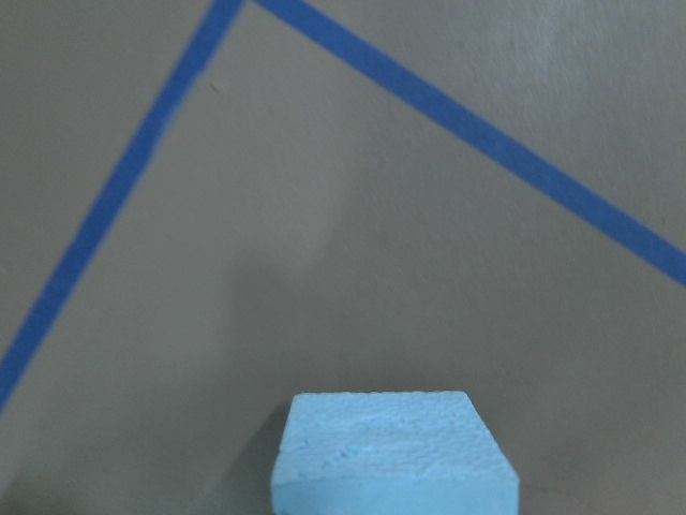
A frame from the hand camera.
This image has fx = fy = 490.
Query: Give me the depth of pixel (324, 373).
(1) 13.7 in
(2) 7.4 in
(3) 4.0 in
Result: (2) 7.4 in
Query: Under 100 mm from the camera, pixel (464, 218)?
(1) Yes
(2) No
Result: (2) No
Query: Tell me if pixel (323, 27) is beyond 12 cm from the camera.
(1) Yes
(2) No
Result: (1) Yes
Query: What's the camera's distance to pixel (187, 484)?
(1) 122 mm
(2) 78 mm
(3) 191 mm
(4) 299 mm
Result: (3) 191 mm
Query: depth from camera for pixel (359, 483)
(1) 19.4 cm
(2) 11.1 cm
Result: (2) 11.1 cm
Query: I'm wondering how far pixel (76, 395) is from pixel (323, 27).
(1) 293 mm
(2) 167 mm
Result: (2) 167 mm
